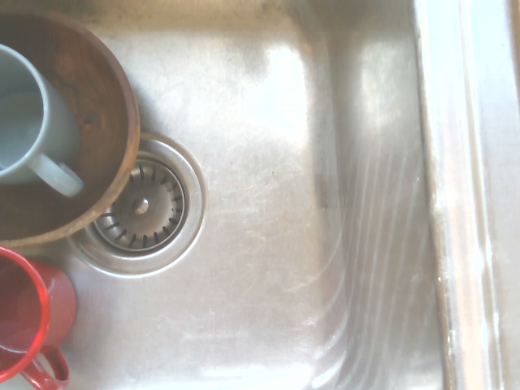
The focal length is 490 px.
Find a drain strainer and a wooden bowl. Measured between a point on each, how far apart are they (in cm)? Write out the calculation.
Drain strainer: pixel (145, 217), depth ≈ 39.9 cm
Wooden bowl: pixel (26, 210), depth ≈ 37.4 cm
Gap in the image plane ≈ 8.3 cm
Depth gap = 39.9 - 37.4 = 2.5 cm
Total distance = √(gap in the image plane² + depth gap²) = √(8.3² + 2.5²) = 8.7 cm
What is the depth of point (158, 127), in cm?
40.2
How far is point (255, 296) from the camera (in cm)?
39.2
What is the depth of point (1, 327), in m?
0.373
